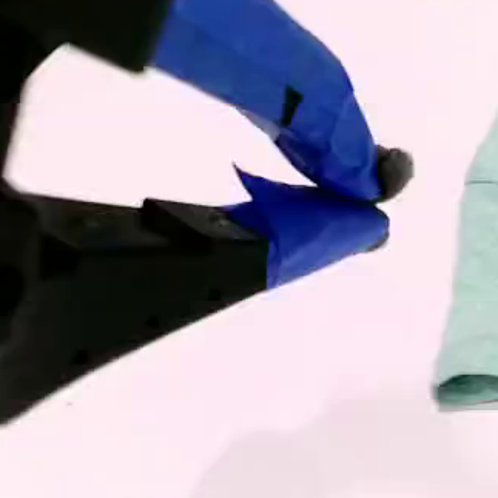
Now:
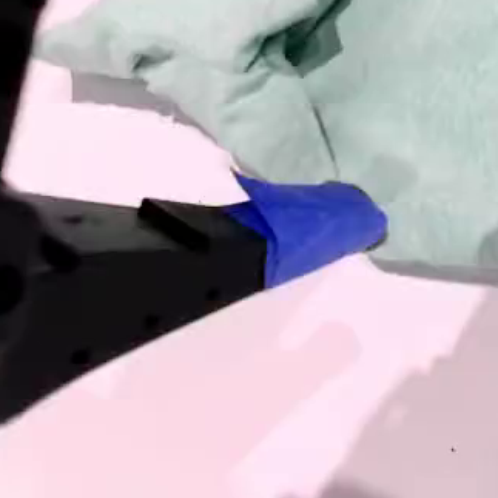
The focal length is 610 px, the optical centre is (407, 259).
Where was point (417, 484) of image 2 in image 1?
out of view
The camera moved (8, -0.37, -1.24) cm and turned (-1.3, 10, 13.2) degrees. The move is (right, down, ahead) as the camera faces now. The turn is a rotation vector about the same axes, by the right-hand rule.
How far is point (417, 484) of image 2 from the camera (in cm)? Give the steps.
In image 1: out of view, so can't triangulate
Depth by eye ~ 12.3 cm
